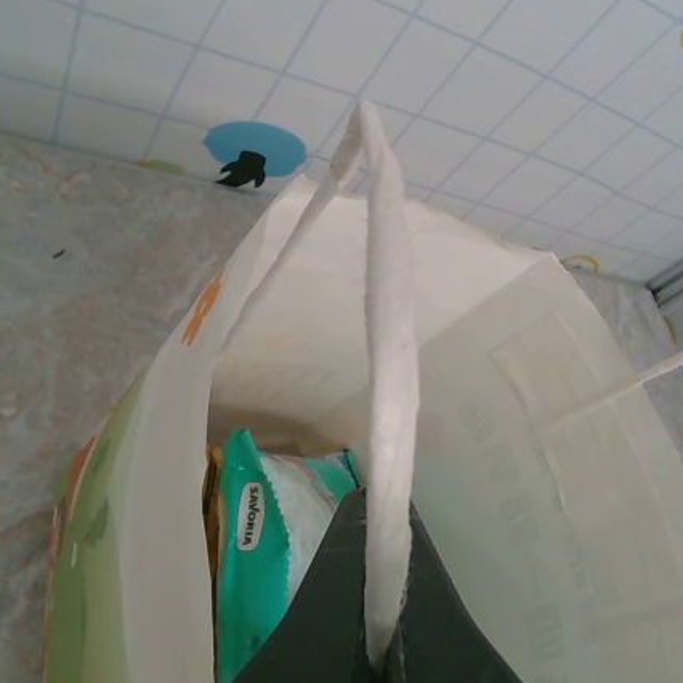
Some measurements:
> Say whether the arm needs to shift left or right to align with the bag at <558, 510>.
right
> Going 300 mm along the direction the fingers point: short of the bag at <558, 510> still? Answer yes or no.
no
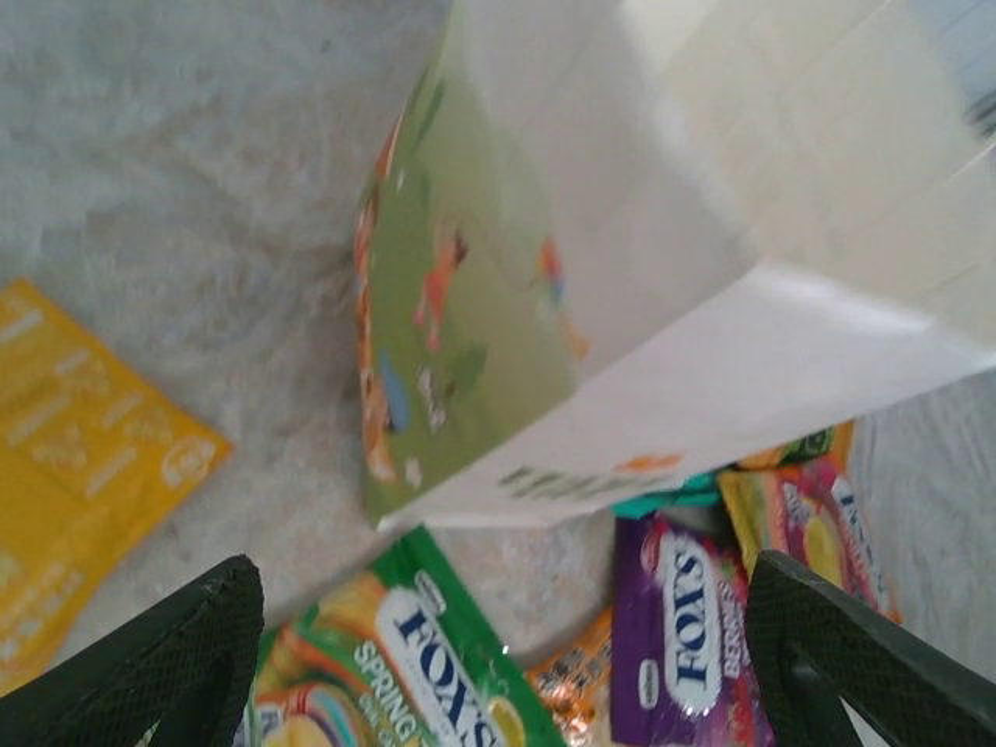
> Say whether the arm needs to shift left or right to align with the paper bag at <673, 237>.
right
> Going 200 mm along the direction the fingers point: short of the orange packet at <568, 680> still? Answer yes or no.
no
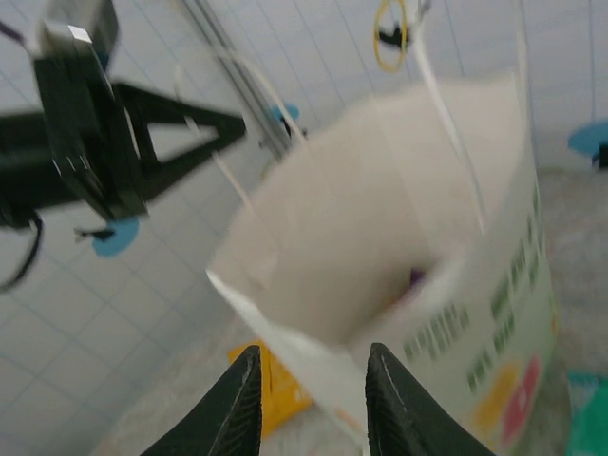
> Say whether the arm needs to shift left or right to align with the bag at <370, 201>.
right
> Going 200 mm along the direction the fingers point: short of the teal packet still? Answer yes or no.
no
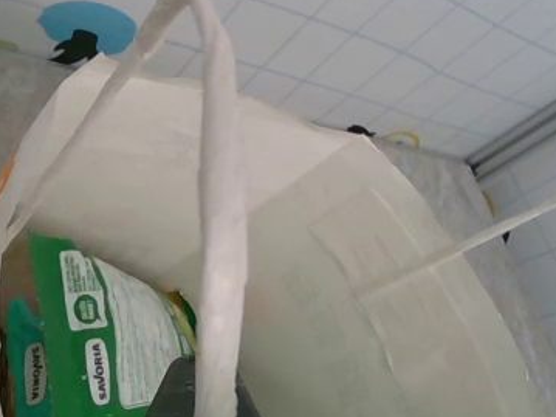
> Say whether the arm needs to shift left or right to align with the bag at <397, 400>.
right
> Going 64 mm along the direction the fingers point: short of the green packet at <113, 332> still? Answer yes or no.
yes
